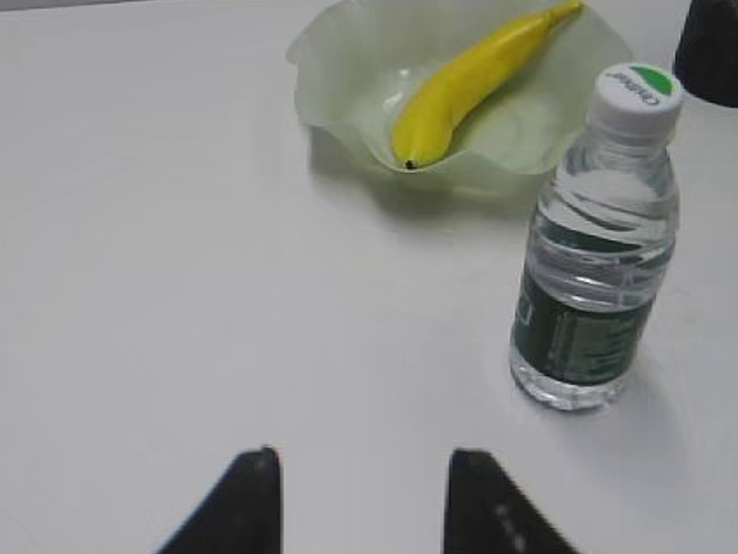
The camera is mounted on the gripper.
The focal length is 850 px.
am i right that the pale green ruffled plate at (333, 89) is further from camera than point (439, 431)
yep
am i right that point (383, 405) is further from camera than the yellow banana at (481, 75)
nope
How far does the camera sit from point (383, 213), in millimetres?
518 millimetres
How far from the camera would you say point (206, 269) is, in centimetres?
48.7 centimetres
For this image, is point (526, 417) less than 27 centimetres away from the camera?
nope
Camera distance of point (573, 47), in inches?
22.2 inches
